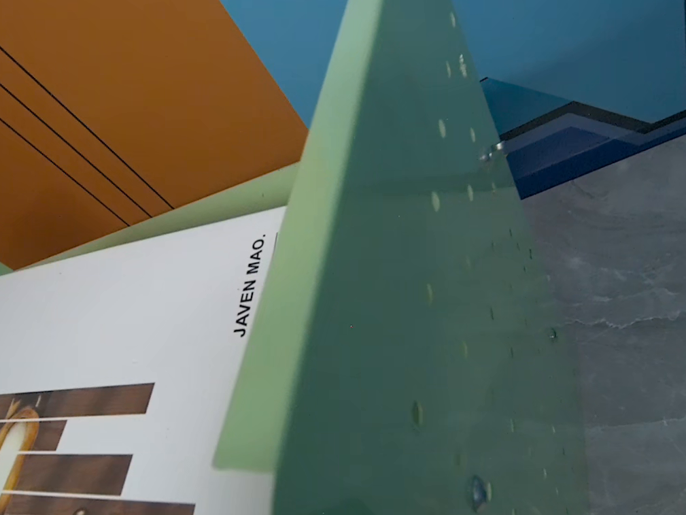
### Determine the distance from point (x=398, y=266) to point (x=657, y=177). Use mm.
462 mm

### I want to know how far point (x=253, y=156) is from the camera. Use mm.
507 mm

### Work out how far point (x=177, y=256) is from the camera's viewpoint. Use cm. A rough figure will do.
20 cm

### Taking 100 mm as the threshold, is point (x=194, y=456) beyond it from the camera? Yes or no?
Yes

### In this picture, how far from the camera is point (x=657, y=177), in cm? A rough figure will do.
47 cm

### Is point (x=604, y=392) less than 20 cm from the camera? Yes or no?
No

